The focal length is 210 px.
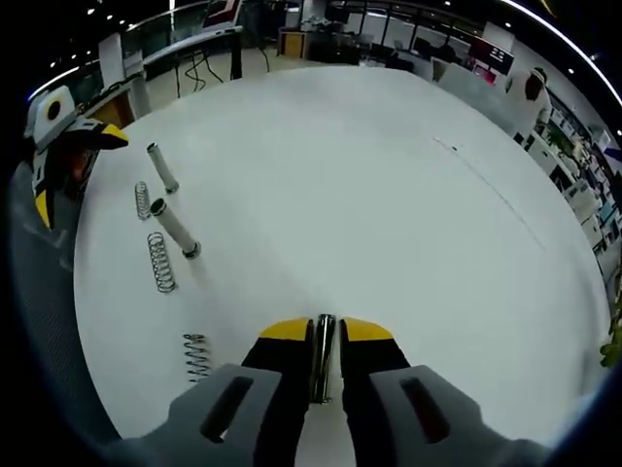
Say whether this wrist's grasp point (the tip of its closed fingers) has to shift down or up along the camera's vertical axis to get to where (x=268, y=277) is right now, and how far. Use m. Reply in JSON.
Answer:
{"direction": "up", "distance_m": 0.028}

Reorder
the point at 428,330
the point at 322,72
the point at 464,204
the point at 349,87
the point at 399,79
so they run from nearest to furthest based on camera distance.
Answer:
1. the point at 428,330
2. the point at 464,204
3. the point at 349,87
4. the point at 322,72
5. the point at 399,79

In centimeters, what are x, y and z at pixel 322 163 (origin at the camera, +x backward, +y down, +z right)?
(-21.7, -7.2, 0.4)

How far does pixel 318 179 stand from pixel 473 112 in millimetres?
841

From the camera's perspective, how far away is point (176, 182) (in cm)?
17.9

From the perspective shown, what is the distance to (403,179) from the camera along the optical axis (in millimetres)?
217

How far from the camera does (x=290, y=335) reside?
0.088m

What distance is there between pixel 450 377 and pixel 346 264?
0.130 m

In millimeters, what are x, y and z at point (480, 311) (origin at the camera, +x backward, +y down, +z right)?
(-134, 75, 148)

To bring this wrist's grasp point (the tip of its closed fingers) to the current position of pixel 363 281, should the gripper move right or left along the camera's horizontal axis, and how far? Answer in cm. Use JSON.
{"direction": "right", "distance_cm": 3.0}

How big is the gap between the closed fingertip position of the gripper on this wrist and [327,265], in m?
0.044

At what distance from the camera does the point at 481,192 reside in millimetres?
232

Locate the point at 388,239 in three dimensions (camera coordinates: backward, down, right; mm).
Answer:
(-169, 8, 60)

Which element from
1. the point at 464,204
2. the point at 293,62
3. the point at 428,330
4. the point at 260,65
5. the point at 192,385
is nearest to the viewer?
the point at 192,385

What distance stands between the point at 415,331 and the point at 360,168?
17.2cm

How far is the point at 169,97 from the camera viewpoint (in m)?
1.902

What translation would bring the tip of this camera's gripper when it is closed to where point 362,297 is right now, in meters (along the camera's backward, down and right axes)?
(-0.014, -0.014, 0.027)

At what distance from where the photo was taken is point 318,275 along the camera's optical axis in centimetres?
14.6

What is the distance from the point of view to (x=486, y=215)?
20.5 centimetres

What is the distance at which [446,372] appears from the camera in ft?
0.347

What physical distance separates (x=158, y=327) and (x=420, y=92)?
30.81 inches

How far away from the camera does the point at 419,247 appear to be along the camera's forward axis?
0.167 metres

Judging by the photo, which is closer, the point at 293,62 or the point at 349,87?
the point at 349,87

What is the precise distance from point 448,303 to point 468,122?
599mm

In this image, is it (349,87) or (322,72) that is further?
(322,72)

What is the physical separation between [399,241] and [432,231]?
0.043 metres

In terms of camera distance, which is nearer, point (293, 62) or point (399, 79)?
point (399, 79)
